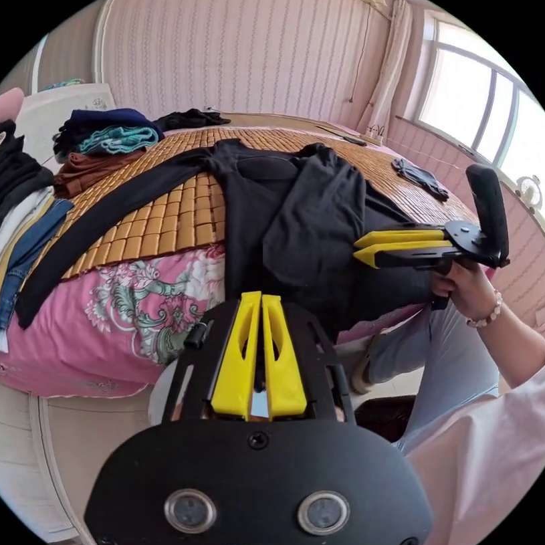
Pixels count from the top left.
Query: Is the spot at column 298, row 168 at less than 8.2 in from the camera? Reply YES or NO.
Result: NO.
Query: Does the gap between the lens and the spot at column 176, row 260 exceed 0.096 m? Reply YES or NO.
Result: YES.
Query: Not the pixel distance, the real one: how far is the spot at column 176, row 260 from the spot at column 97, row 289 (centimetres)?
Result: 11.9 cm.
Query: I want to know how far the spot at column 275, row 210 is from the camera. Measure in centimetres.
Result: 29.9 cm.
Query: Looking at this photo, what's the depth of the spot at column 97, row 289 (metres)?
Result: 0.183 m.
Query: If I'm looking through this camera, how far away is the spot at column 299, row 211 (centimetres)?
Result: 29.7 cm.
